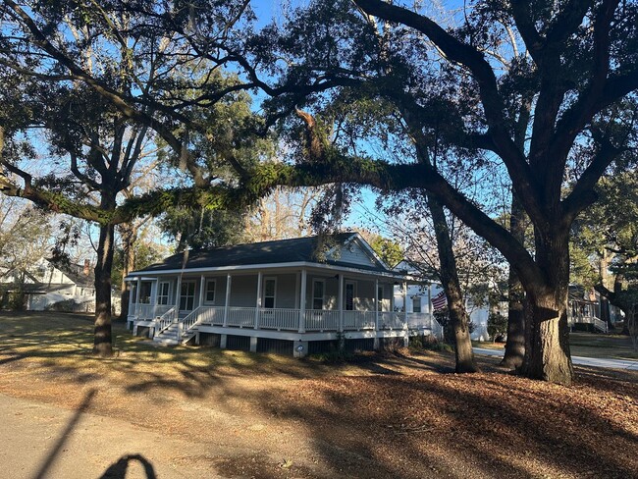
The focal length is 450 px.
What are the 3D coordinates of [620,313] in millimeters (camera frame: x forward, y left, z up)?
(63312, -42471, -10428)

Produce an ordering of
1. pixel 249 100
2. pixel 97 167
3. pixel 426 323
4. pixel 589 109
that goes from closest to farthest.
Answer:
pixel 589 109
pixel 97 167
pixel 249 100
pixel 426 323

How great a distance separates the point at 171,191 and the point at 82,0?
13.7 feet

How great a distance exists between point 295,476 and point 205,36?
9.60 m

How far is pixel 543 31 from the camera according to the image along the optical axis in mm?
9211

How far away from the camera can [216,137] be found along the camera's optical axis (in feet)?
36.5

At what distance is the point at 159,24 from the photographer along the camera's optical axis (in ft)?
35.8

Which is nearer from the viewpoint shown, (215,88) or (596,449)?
(596,449)

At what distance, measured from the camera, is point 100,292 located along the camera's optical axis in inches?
563

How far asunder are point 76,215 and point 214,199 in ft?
9.27

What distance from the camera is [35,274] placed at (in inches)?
1831

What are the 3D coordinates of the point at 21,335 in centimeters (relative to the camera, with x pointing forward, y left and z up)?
(2127, 1408, -452)

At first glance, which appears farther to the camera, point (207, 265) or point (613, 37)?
point (207, 265)

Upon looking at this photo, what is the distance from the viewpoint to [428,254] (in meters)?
12.8

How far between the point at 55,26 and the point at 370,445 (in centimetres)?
1092

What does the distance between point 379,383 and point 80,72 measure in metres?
9.56

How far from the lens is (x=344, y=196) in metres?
11.0

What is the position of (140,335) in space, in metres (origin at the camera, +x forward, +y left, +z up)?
(23.22, 9.19, -4.94)

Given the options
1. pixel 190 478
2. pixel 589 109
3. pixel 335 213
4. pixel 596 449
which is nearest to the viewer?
pixel 190 478

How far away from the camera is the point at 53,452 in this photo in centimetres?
523

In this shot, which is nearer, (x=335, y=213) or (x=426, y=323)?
(x=335, y=213)

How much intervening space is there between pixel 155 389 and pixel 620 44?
12.2 metres

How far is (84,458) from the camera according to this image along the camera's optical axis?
5.07 m
